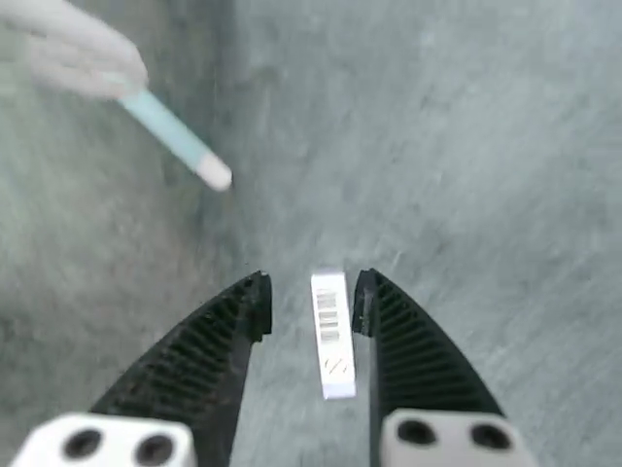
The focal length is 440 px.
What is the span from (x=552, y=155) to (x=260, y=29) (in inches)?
5.69

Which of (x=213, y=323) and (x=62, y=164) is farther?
(x=62, y=164)

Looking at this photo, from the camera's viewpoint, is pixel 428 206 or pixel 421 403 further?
pixel 428 206

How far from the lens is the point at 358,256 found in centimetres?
20.9

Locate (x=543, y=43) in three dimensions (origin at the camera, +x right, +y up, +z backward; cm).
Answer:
(10.7, 8.4, -19.9)

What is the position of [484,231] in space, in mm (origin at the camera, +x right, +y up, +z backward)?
(84, 0, -209)

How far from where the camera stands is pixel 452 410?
0.268 feet

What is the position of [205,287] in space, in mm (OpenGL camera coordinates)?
(-47, -27, -209)

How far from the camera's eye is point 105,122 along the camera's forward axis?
0.20m

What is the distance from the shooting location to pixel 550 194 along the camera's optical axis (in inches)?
8.16

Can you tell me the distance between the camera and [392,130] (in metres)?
0.20

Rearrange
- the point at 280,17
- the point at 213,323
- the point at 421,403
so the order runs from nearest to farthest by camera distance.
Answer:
1. the point at 421,403
2. the point at 213,323
3. the point at 280,17

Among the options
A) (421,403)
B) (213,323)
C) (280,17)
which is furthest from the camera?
(280,17)

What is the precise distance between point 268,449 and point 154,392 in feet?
0.51

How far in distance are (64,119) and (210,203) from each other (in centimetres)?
7.4

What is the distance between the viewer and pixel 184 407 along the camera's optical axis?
84 millimetres

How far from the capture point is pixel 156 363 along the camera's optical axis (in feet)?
0.31

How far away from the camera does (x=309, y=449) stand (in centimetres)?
22.1

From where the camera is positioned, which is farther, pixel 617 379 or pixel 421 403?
pixel 617 379

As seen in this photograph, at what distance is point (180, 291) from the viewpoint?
0.684 ft

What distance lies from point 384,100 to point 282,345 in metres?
0.12

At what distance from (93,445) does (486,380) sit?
195 mm

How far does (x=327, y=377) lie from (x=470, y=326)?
7.4cm
